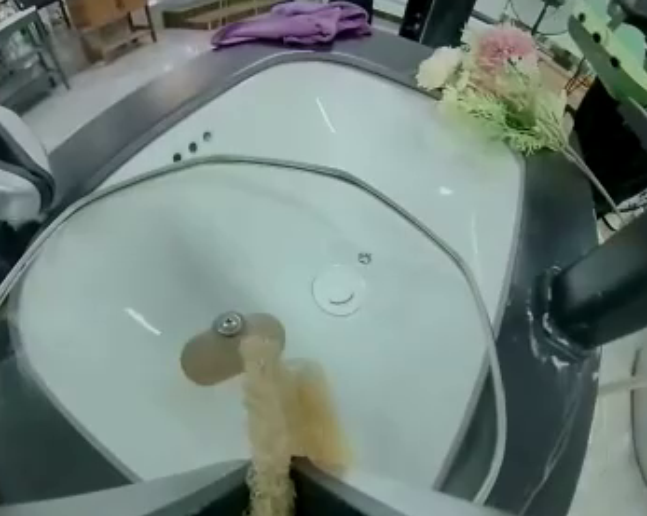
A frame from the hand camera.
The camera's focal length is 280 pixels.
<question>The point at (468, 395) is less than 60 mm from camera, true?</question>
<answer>Nope</answer>
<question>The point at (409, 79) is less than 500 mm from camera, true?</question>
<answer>Yep</answer>
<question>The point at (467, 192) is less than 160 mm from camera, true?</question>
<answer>Nope</answer>
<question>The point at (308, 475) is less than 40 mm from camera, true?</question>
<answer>Nope</answer>
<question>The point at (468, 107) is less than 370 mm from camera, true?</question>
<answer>Yep</answer>
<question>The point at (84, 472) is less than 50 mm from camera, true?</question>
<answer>Nope</answer>
